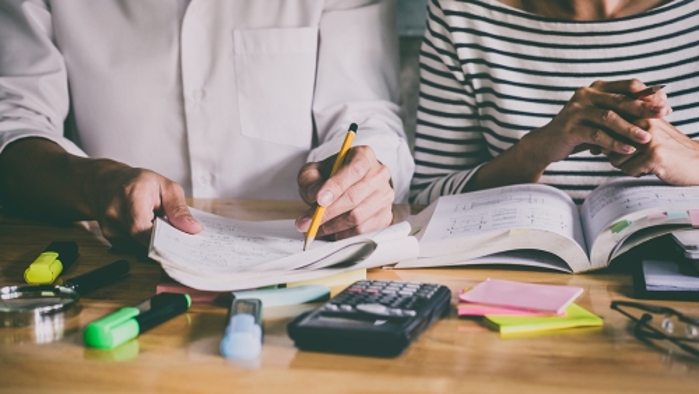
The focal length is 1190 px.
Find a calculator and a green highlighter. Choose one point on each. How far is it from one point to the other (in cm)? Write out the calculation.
Calculator: at (371, 317), depth ≈ 98.9 cm
Green highlighter: at (134, 320), depth ≈ 100.5 cm
Difference across the image ≈ 19.9 cm
Depth difference = 100.5 - 98.9 = 1.6 cm
Total distance = √(difference across the image² + depth difference²) = √(19.9² + 1.6²) = 20.0 cm
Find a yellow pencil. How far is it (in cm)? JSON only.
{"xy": [333, 172], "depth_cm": 129.7}
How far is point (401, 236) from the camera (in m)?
1.181
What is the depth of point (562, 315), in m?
1.040
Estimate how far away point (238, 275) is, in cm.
108.9
